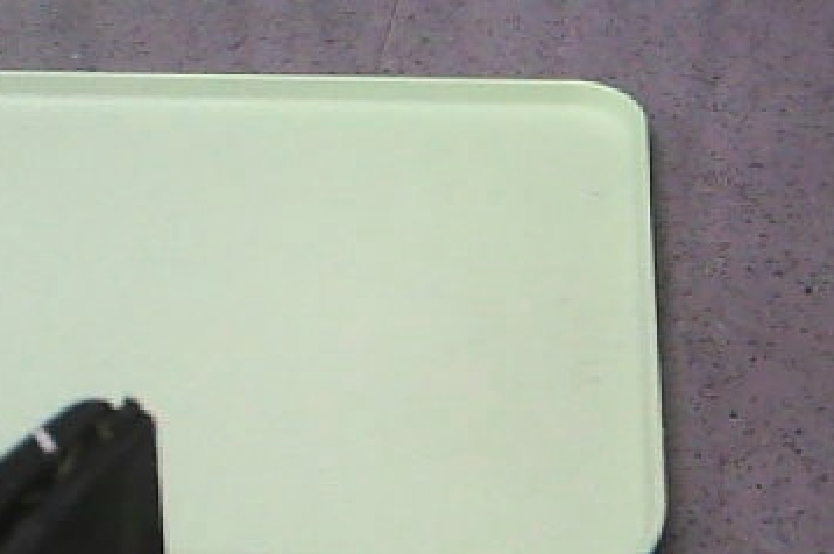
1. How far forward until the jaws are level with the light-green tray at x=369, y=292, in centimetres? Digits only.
28
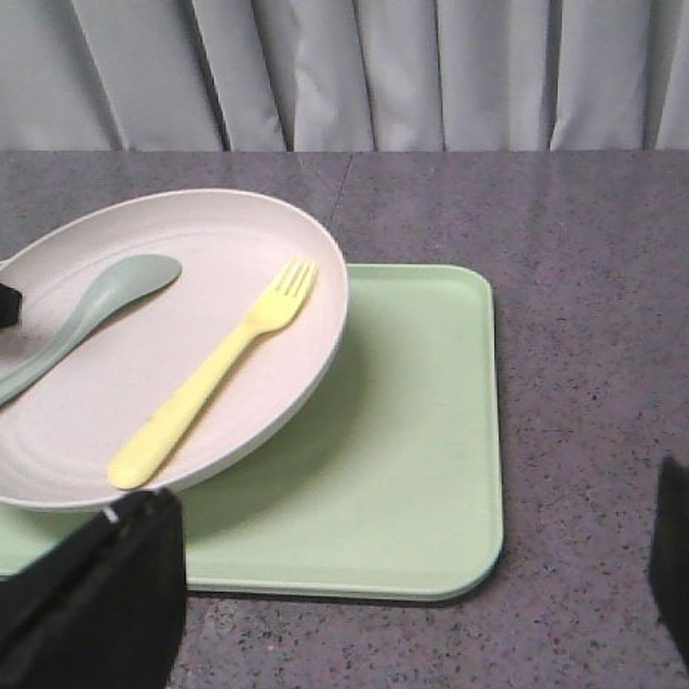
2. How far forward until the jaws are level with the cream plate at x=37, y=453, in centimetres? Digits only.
24
